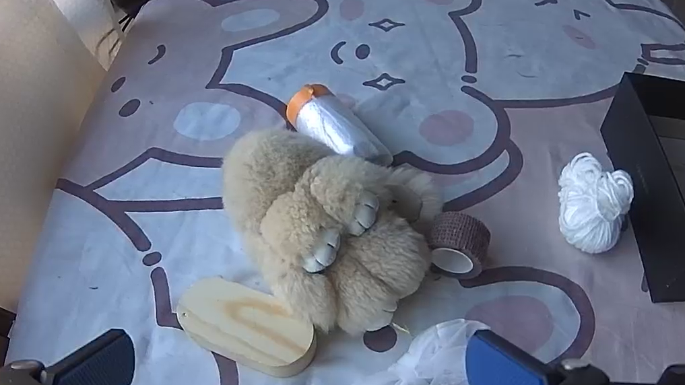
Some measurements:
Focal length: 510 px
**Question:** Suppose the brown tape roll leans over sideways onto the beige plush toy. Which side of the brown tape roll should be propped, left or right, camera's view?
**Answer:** Left.

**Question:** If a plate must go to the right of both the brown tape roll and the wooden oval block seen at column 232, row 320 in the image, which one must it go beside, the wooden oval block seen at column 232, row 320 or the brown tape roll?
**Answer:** The brown tape roll.

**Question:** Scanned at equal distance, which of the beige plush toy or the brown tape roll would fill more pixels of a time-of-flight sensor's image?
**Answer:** The beige plush toy.

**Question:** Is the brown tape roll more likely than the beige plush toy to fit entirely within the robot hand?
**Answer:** Yes.

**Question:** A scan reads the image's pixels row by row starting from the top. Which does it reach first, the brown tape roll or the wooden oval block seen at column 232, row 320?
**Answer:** The brown tape roll.

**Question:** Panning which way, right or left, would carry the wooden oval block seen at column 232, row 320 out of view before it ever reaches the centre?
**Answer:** Right.

